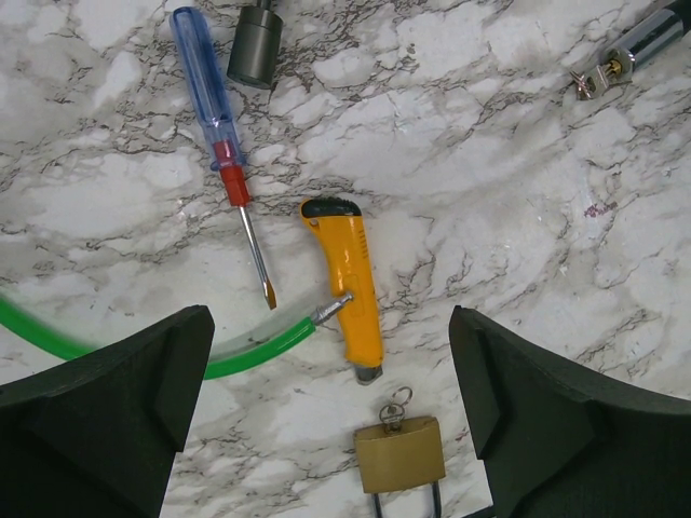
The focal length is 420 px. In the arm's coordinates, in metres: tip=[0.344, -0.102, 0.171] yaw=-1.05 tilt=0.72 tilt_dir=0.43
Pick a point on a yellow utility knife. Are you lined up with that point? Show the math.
Yellow utility knife: pixel (348, 283)
Where the gripper would land, going straight down: (321, 256)
Offset right in the picture: about 0.017 m
Offset up in the picture: about -0.017 m
Picture right, in the arm's axes = (cos(yaw), sin(yaw)) = (cos(-1.05), sin(-1.05)) = (0.498, -0.867)
Picture up, in the arm's axes = (-sin(yaw), cos(yaw)) = (0.867, 0.498)
Move = offset right * picture right + offset up * picture up = 0.017 * (0.498, -0.867) + (-0.017) * (0.867, 0.498) = (-0.006, -0.023) m
Goal = tip + move = (0.344, -0.102) + (-0.006, -0.023) = (0.338, -0.125) m
Length of the move = sqrt((-0.006)^2 + (-0.023)^2) = 0.024 m
Lined up (within 0.02 m)? 0.024 >= 0.02, so no
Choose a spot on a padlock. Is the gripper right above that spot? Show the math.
Padlock: pixel (401, 454)
Where the gripper would land, going straight down: (321, 256)
Offset right in the picture: about 0.058 m
Offset up in the picture: about -0.152 m
Picture right, in the arm's axes = (cos(yaw), sin(yaw)) = (cos(-1.05), sin(-1.05)) = (0.498, -0.867)
Picture up, in the arm's axes = (-sin(yaw), cos(yaw)) = (0.867, 0.498)
Move = offset right * picture right + offset up * picture up = 0.058 * (0.498, -0.867) + (-0.152) * (0.867, 0.498) = (-0.103, -0.126) m
Goal = tip + move = (0.344, -0.102) + (-0.103, -0.126) = (0.241, -0.228) m
Length of the move = sqrt((-0.103)^2 + (-0.126)^2) = 0.163 m
Lined up (within 0.02 m)? 0.163 >= 0.02, so no
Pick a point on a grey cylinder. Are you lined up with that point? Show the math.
Grey cylinder: pixel (256, 45)
Where the gripper would land, going straight down: (321, 256)
Offset right in the picture: about -0.039 m
Offset up in the picture: about 0.129 m
Picture right, in the arm's axes = (cos(yaw), sin(yaw)) = (cos(-1.05), sin(-1.05)) = (0.498, -0.867)
Picture up, in the arm's axes = (-sin(yaw), cos(yaw)) = (0.867, 0.498)
Move = offset right * picture right + offset up * picture up = -0.039 * (0.498, -0.867) + 0.129 * (0.867, 0.498) = (0.092, 0.098) m
Goal = tip + move = (0.344, -0.102) + (0.092, 0.098) = (0.436, -0.004) m
Length of the move = sqrt(0.092^2 + 0.098^2) = 0.134 m
Lined up (within 0.02 m)? 0.134 >= 0.02, so no
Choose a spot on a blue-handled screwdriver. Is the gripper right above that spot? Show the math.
Blue-handled screwdriver: pixel (220, 130)
Where the gripper would land, going straight down: (321, 256)
Offset right in the picture: about -0.063 m
Offset up in the picture: about 0.083 m
Picture right, in the arm's axes = (cos(yaw), sin(yaw)) = (cos(-1.05), sin(-1.05)) = (0.498, -0.867)
Picture up, in the arm's axes = (-sin(yaw), cos(yaw)) = (0.867, 0.498)
Move = offset right * picture right + offset up * picture up = -0.063 * (0.498, -0.867) + 0.083 * (0.867, 0.498) = (0.041, 0.096) m
Goal = tip + move = (0.344, -0.102) + (0.041, 0.096) = (0.385, -0.006) m
Length of the move = sqrt(0.041^2 + 0.096^2) = 0.104 m
Lined up (within 0.02 m)? 0.104 >= 0.02, so no
